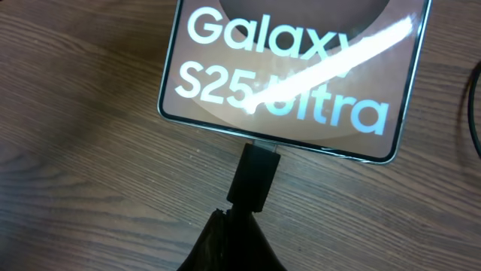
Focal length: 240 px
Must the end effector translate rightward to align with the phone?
yep
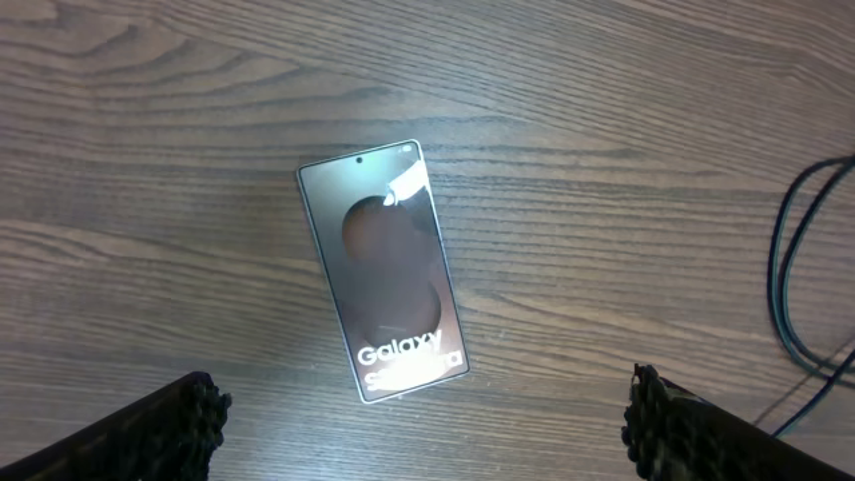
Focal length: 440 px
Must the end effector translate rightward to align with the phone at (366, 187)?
nope
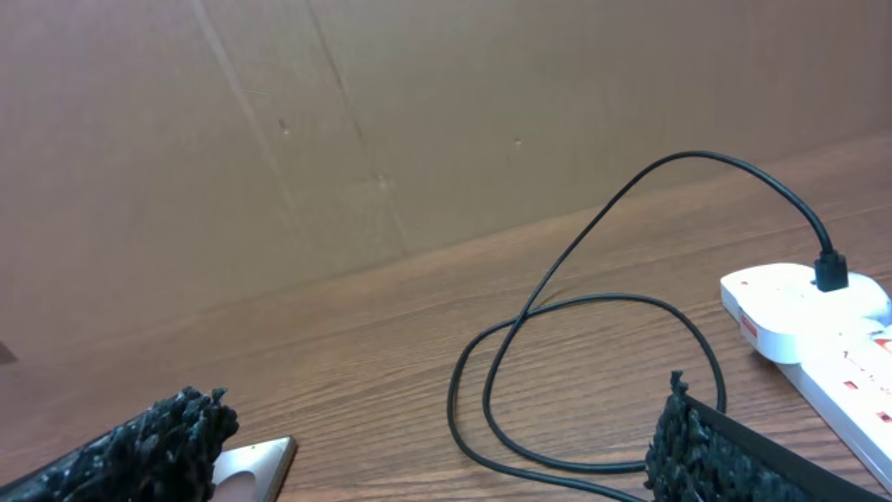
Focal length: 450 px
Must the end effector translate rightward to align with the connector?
yep
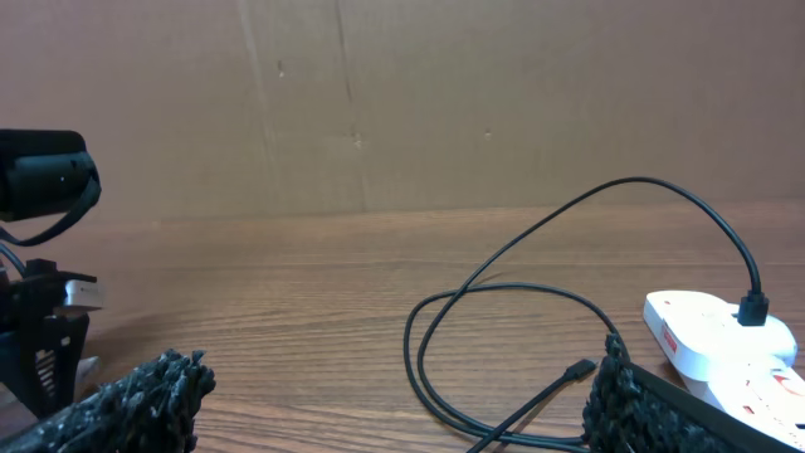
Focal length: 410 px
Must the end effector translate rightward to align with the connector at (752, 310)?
yep
